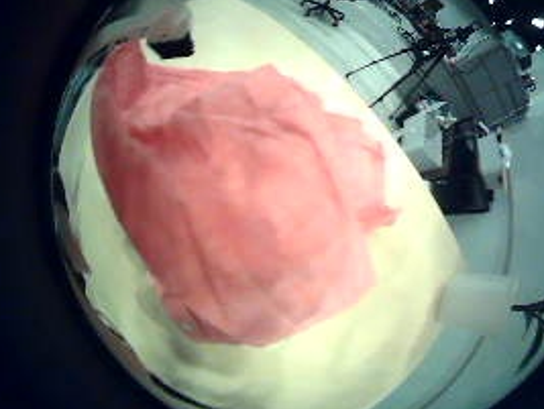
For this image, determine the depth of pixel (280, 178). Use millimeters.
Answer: around 94 millimeters
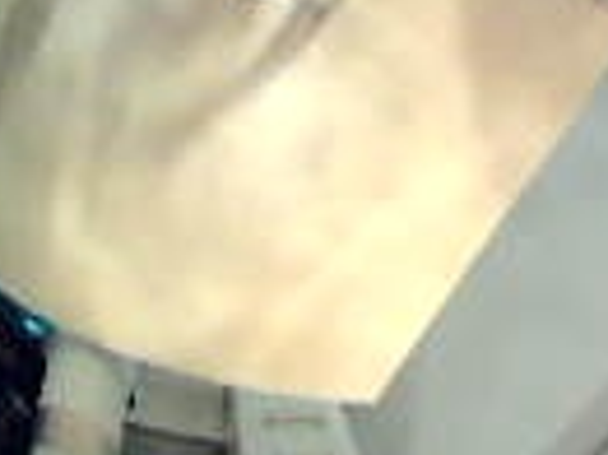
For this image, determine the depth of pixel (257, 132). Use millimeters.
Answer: around 277 millimeters
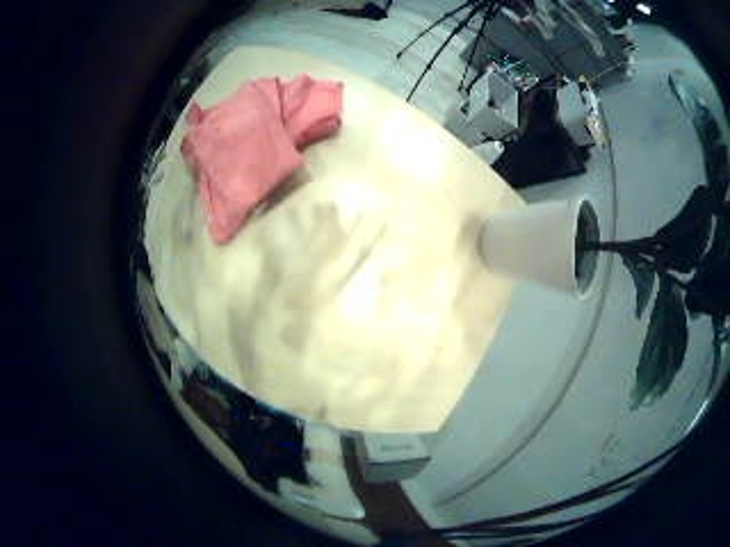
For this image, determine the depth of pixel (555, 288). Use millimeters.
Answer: around 255 millimeters
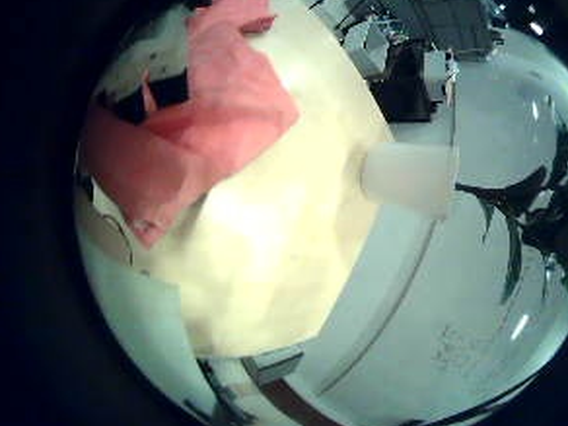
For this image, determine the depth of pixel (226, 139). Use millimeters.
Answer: around 146 millimeters
